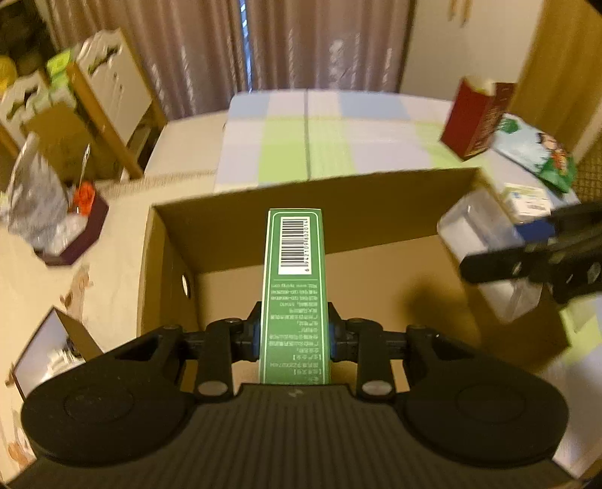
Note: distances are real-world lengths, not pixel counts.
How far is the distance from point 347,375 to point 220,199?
205 millimetres

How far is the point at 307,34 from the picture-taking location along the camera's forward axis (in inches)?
43.07

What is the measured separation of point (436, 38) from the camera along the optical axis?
83.3 centimetres

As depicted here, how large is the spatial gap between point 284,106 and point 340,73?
102.1 cm

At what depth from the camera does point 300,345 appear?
0.111 m

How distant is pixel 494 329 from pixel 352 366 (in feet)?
0.557

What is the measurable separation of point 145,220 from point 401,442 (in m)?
0.791

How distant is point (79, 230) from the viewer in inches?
24.06

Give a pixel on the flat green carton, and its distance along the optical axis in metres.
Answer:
(295, 286), 0.128 metres

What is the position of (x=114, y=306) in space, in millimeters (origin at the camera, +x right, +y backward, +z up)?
(-439, -561, -159)

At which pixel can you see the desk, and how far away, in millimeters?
(323, 139), 449 millimeters

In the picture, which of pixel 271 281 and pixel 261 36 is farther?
pixel 261 36

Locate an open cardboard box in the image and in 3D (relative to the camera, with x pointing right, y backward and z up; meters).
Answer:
(376, 203), at (0.079, -0.269, 0.036)

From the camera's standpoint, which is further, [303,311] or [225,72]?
[225,72]

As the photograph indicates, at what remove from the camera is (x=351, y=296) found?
0.994 feet

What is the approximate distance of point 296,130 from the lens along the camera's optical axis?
18.24 inches

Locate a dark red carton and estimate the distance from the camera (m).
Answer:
(474, 120), 0.370 m

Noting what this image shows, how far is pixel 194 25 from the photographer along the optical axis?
0.967 m

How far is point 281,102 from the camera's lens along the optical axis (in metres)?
0.514

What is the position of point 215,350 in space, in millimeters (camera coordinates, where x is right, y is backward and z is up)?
(-25, -81, -35)

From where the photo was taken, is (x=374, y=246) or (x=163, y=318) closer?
(x=163, y=318)
